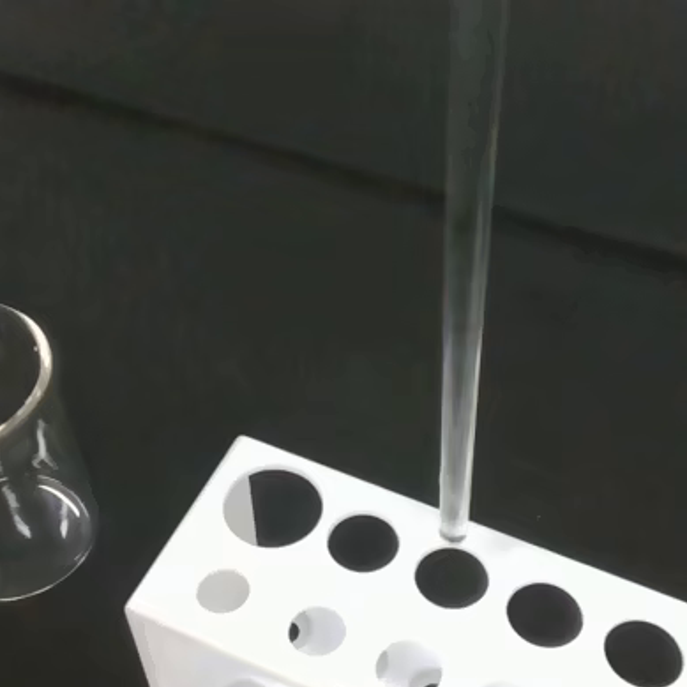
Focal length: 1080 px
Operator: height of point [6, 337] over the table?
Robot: 8.6 cm.
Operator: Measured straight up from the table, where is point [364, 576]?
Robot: 9.1 cm.
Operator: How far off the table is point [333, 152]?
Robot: 0.0 cm.
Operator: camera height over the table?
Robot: 37.2 cm.
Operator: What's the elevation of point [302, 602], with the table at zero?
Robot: 9.0 cm.
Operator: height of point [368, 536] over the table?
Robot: 8.3 cm.
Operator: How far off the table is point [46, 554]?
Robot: 2.0 cm.
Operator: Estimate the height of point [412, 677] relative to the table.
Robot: 7.4 cm.
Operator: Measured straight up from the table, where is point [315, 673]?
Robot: 9.0 cm.
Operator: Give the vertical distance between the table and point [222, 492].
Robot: 8.9 cm.
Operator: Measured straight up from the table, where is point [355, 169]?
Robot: 0.0 cm.
